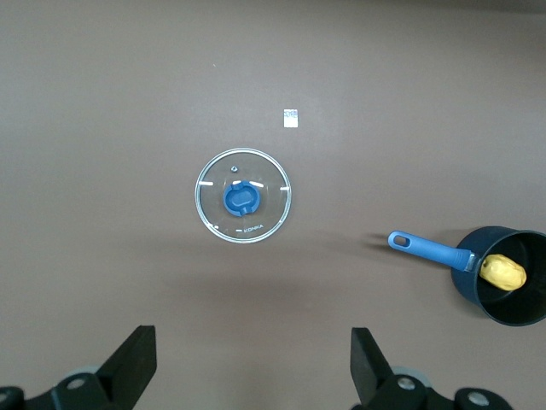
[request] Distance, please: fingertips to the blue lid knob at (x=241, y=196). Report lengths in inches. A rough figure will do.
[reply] 16 inches
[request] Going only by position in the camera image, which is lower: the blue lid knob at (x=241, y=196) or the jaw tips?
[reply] the jaw tips
